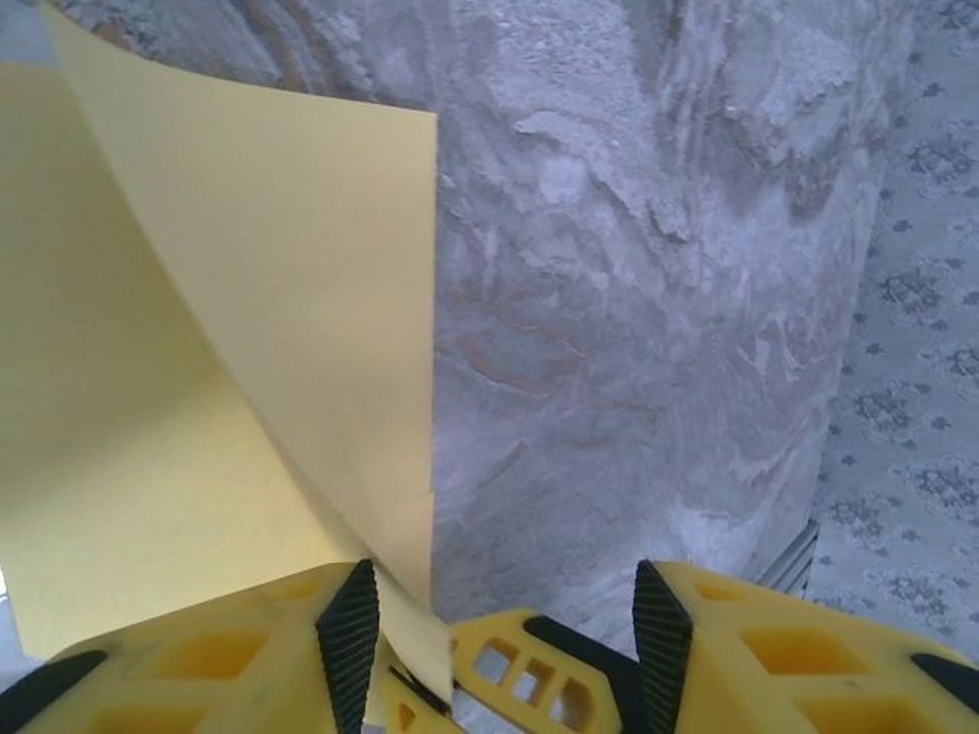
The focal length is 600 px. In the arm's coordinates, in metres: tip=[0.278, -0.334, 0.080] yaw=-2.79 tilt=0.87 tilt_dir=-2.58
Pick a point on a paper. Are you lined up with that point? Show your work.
Paper: pixel (283, 207)
Going straight down, the gripper lands at: (281, 469)
Error right in the image ≈ 0.005 m
Error up in the image ≈ 0.058 m
Image right, in the arm's axes = (cos(yaw), sin(yaw)) = (cos(-2.79), sin(-2.79)) = (-0.939, -0.344)
Image up, in the arm's axes = (-sin(yaw), cos(yaw)) = (0.344, -0.939)
Move = error right × image right + error up × image up = 0.005 × (-0.939, -0.344) + 0.058 × (0.344, -0.939) = (0.015, -0.056) m
New position = tip + move = (0.278, -0.334) + (0.015, -0.056) = (0.293, -0.390) m
Distance to move = √(0.015² + (-0.056)²) = 0.058 m
Lined up (within 0.02 m)? 0.058 ≥ 0.02, so no
